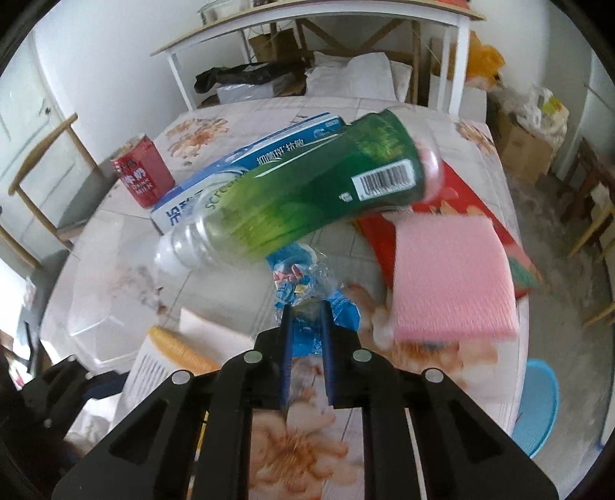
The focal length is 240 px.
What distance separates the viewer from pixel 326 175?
129 millimetres

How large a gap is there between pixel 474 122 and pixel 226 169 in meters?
0.441

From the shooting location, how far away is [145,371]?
12.1cm

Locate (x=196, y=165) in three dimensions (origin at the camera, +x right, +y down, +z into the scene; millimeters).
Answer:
(-163, -134, 316)

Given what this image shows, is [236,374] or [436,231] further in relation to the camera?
[436,231]

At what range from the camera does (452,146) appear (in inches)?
10.32

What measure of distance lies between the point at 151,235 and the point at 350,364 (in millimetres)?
271

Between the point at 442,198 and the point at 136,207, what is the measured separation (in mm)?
401

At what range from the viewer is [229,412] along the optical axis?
52 mm

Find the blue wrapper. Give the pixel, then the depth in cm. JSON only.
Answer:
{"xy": [308, 287], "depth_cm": 13.8}

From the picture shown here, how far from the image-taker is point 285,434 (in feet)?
0.405

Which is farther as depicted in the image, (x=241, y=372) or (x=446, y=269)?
(x=446, y=269)

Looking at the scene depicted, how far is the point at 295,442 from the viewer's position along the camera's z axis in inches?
4.71

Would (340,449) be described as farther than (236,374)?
Yes

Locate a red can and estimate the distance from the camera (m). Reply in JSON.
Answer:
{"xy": [142, 177], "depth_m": 0.239}

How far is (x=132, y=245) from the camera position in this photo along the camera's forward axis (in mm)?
243

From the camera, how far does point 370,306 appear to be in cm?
16.7

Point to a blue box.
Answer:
(244, 167)

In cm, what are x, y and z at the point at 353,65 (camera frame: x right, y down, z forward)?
(24.1, -92.3, 86.7)

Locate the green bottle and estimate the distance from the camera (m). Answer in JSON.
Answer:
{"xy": [308, 204], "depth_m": 0.137}

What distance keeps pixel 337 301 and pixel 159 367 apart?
4.89 inches

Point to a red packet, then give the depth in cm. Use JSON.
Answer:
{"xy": [456, 191], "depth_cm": 20.5}

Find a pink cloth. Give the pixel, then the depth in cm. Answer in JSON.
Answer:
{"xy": [454, 277], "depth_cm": 12.4}
